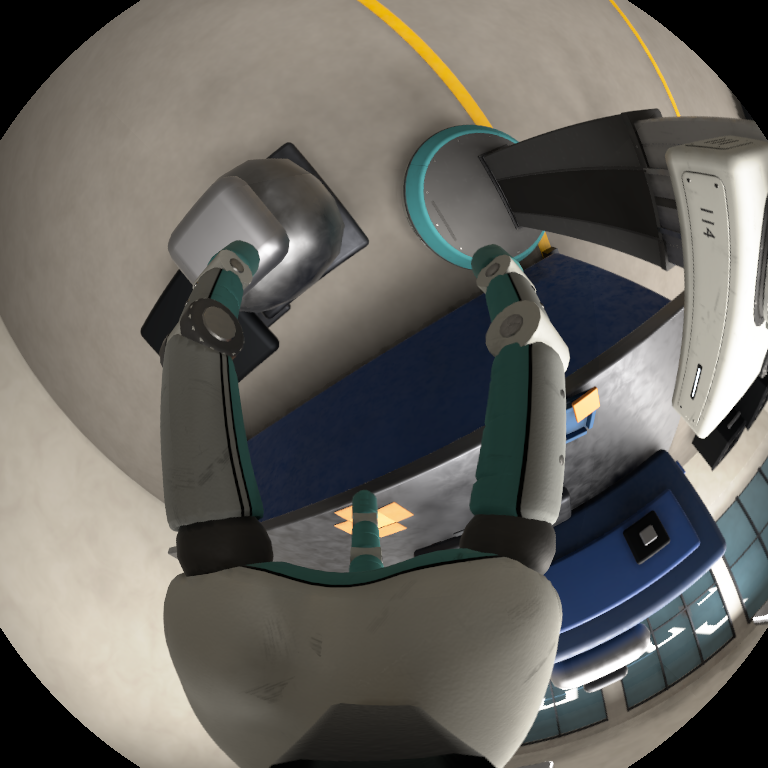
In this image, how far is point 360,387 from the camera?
118.9 cm

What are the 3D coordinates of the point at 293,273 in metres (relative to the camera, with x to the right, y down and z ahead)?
(-0.221, -0.270, 0.607)

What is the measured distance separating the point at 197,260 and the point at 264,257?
6.00 inches

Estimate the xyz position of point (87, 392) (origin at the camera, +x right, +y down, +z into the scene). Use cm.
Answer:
(-255.7, 7.3, 135.9)

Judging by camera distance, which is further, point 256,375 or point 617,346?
point 256,375

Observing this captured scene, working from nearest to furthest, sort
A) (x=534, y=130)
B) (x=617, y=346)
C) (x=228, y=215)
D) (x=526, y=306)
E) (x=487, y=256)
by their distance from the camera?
(x=526, y=306), (x=487, y=256), (x=228, y=215), (x=617, y=346), (x=534, y=130)

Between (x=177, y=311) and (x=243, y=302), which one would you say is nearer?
(x=243, y=302)

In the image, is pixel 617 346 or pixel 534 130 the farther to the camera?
pixel 534 130

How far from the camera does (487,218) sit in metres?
0.807

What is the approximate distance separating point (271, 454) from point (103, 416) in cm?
196.2

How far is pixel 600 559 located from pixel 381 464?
90.6cm

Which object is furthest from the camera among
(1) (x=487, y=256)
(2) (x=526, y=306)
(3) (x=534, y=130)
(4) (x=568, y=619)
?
(3) (x=534, y=130)

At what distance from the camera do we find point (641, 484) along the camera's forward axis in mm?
700

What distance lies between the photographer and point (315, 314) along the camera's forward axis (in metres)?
1.247

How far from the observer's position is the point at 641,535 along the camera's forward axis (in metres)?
0.549

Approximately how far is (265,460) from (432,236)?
1240 mm

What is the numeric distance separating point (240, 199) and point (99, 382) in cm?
221.4

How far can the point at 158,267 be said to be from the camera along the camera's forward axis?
99.7cm

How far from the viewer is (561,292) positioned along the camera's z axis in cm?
82.0

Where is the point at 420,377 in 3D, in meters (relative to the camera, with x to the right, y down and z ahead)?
(0.131, -0.023, 0.980)

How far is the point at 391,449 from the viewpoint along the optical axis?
804mm

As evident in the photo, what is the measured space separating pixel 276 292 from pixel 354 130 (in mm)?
835

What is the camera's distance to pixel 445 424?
74.8cm
